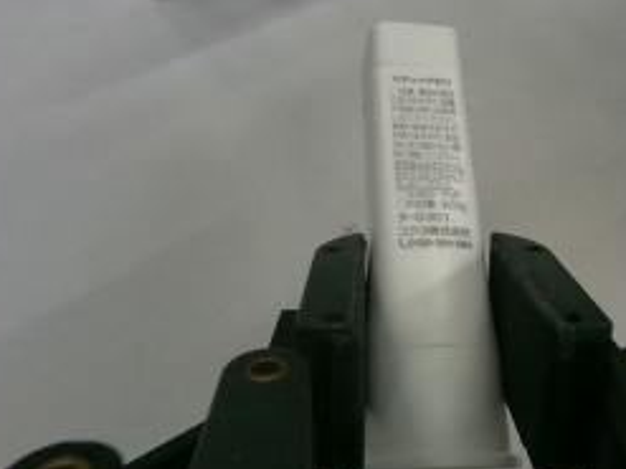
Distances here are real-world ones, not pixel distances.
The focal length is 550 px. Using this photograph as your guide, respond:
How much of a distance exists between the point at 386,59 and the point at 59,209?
0.121 metres

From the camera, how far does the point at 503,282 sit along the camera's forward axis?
0.256 feet

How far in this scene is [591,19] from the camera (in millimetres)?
259

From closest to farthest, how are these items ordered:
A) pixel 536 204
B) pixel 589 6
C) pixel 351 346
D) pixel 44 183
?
pixel 351 346
pixel 44 183
pixel 536 204
pixel 589 6

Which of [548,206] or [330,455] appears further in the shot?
[548,206]

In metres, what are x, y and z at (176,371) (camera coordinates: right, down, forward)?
(-0.038, 0.039, 0.162)

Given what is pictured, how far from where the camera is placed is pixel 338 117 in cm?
20.9

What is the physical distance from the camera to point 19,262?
16.9 cm

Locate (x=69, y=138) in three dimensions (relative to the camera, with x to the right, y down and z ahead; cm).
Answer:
(-7.8, -3.1, 18.8)

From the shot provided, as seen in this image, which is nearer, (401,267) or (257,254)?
(401,267)

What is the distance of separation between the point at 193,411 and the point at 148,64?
4.83 inches

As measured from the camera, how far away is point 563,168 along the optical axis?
0.216 m

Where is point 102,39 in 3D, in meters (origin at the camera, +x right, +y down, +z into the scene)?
(-0.074, -0.070, 0.207)

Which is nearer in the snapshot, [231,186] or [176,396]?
[176,396]

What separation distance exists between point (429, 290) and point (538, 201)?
147 mm

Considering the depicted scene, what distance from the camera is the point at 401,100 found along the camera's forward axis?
0.096 metres

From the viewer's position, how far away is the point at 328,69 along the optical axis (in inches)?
8.56

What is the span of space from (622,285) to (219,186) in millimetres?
154

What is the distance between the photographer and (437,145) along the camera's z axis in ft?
0.301

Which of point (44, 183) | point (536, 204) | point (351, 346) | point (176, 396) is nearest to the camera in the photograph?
point (351, 346)

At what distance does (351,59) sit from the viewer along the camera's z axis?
222 mm

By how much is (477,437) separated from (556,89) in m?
0.205
